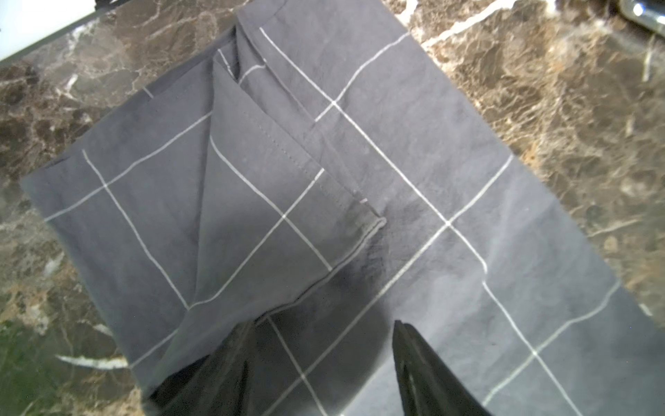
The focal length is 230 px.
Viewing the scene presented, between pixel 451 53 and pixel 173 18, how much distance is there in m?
0.181

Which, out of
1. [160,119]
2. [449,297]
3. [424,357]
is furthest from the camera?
[160,119]

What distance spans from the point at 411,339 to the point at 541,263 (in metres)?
0.097

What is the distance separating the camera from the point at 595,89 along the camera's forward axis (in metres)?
0.149

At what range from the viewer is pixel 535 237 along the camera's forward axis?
5.00 inches

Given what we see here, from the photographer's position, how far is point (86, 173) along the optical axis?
0.135 meters

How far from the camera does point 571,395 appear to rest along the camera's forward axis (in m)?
0.117

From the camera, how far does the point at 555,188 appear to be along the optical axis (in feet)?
0.448

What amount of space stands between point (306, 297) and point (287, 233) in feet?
0.100

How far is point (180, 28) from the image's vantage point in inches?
5.90

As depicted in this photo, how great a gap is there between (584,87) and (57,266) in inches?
13.05

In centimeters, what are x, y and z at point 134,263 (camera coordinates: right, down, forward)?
(-10.3, 3.0, 12.4)

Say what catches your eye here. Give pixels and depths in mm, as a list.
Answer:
- pillowcase [273,201]: 122 mm

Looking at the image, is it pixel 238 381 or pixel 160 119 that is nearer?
pixel 238 381

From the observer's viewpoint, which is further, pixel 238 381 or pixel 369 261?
pixel 369 261

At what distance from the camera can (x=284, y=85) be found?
0.438 feet

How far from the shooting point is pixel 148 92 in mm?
143

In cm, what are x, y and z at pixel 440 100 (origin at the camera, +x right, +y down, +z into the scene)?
(6.8, -5.9, 14.1)
